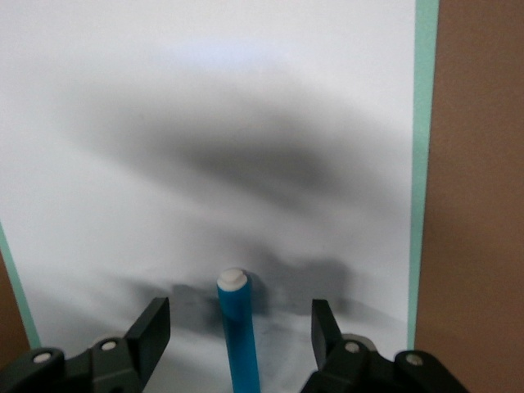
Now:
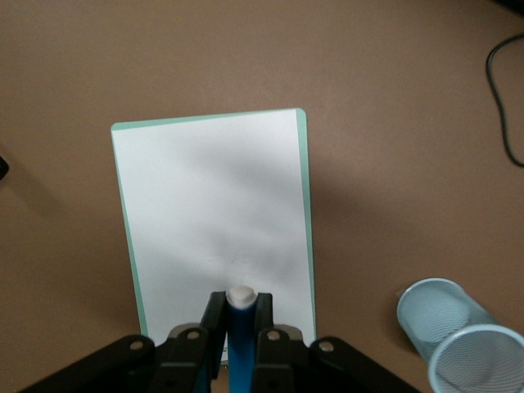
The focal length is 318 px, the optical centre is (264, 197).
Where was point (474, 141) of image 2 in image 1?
out of view
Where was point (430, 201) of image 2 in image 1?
out of view
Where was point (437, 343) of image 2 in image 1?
out of view
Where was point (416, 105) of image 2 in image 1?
out of view
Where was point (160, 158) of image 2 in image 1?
[59, 68]
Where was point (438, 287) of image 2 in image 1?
out of view
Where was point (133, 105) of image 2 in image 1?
out of view
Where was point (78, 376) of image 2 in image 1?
on the gripper
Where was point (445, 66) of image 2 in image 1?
out of view
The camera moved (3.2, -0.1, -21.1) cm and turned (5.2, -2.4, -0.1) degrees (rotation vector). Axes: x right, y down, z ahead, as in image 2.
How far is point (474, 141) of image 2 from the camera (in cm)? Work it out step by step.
Same point in image 1: out of view, so can't triangulate
Depth by eye ≈ 33.6 cm
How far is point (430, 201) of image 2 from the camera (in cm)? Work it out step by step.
Same point in image 1: out of view, so can't triangulate
Depth by eye ≈ 35.0 cm
